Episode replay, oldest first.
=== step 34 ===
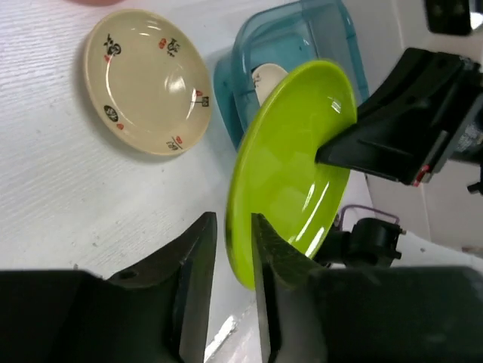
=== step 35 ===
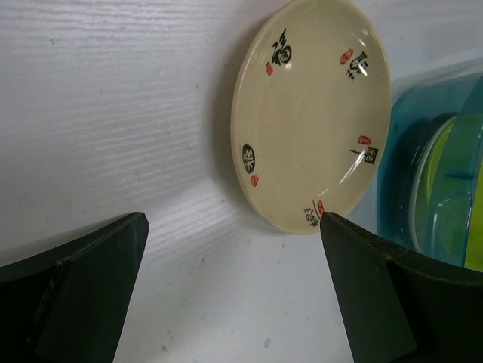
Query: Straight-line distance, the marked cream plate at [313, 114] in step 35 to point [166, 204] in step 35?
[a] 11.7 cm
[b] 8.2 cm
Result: a
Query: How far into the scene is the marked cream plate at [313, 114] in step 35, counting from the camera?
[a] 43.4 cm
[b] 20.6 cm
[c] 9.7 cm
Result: b
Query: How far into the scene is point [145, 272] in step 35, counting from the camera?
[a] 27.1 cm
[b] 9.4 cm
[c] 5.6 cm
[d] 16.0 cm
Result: d
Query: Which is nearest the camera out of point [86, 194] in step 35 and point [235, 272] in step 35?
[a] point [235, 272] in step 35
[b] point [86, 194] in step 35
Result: b
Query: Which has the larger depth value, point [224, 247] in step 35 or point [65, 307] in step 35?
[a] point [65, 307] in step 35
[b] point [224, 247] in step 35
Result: b
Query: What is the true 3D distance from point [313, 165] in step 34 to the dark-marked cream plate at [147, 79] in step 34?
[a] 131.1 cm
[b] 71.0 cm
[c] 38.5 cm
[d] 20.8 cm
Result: d
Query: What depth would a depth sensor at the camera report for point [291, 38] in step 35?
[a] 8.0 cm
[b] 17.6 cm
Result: b
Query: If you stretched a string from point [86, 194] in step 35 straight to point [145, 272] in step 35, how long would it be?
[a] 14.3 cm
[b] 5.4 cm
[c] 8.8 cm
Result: b
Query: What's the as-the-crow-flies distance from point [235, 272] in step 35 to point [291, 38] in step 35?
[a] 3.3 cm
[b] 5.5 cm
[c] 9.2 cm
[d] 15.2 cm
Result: d
